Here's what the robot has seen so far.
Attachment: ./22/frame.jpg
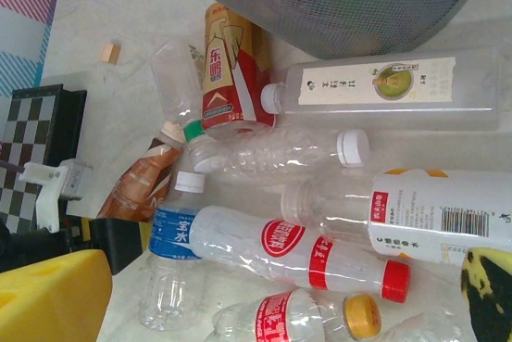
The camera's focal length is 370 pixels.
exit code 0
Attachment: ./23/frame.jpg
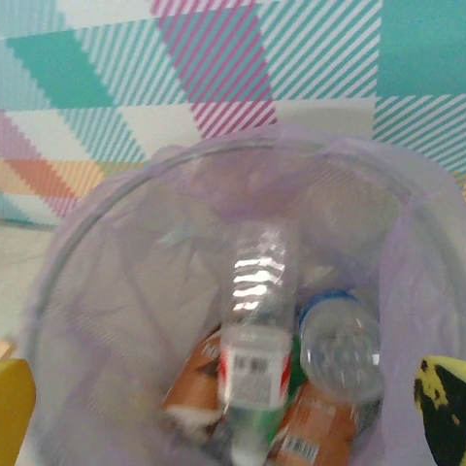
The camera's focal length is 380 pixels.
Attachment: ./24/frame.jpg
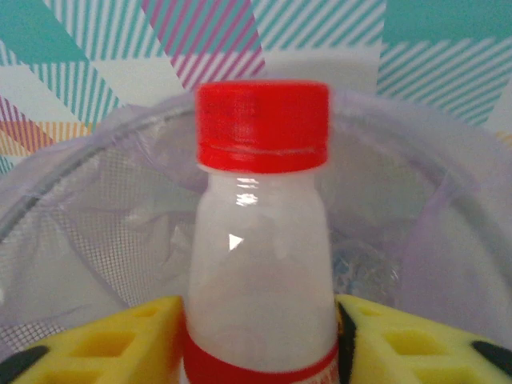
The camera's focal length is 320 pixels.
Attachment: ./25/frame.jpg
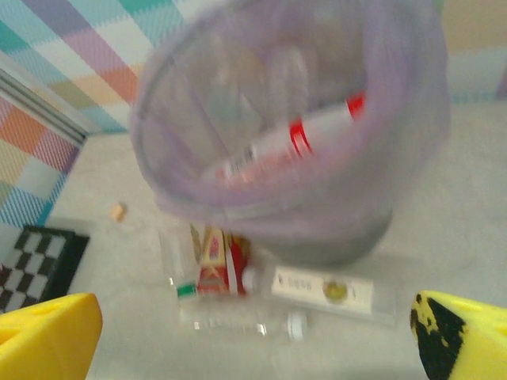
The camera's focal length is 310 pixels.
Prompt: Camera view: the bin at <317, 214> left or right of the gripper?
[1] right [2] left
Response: [1]

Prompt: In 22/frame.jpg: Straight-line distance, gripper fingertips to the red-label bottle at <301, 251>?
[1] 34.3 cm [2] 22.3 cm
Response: [2]

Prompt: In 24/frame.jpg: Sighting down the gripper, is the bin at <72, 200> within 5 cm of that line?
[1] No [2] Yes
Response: [1]

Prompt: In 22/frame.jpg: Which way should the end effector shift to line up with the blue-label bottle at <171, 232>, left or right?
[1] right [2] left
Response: [2]

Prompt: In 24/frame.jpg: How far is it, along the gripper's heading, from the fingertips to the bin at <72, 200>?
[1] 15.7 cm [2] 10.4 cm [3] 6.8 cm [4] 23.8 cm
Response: [2]

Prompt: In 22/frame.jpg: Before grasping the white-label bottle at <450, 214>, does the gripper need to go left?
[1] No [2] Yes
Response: [1]

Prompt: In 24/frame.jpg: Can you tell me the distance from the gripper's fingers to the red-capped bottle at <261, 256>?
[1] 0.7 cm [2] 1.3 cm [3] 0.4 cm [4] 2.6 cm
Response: [4]

